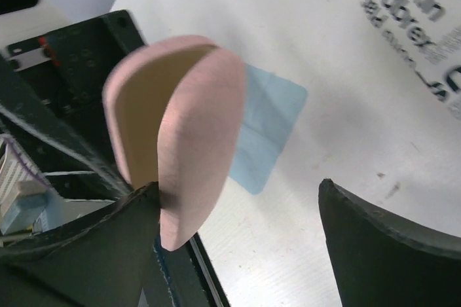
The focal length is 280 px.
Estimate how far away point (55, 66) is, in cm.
19.7
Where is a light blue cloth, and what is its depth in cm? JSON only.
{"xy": [276, 97], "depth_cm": 32.3}
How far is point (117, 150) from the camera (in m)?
0.138
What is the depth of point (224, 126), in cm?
13.4
